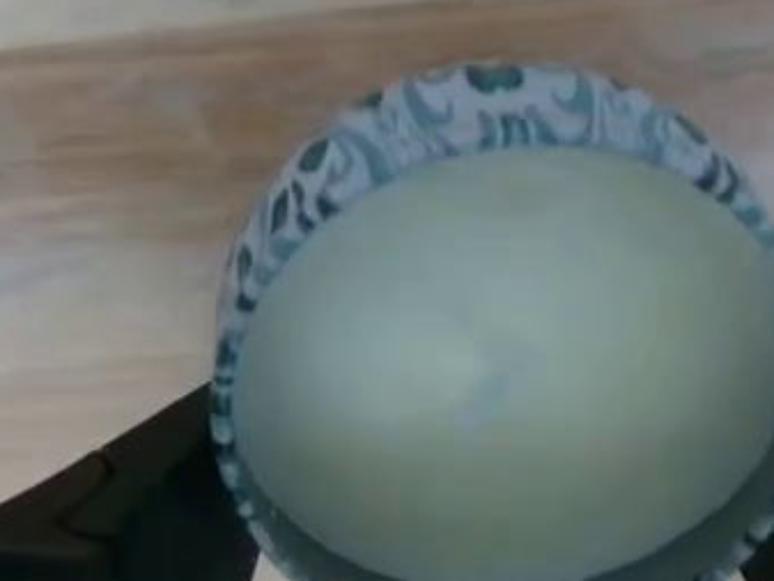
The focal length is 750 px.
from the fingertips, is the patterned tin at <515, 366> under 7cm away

Yes

